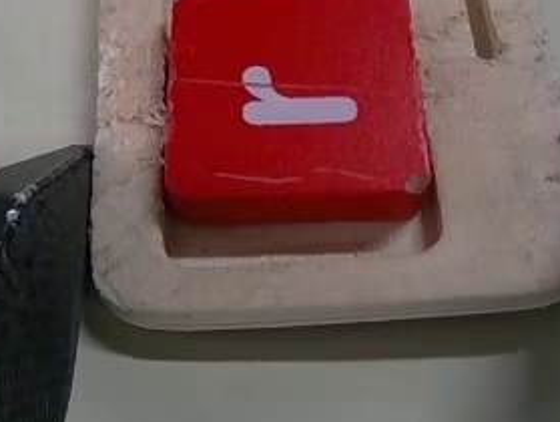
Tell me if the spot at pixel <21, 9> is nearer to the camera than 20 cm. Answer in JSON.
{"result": true}
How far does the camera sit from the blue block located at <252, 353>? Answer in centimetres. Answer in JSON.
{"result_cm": null}
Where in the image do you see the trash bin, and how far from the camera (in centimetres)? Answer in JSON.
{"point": null, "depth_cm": null}
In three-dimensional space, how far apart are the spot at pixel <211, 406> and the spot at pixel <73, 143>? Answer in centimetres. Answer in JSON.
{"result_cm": 3.7}
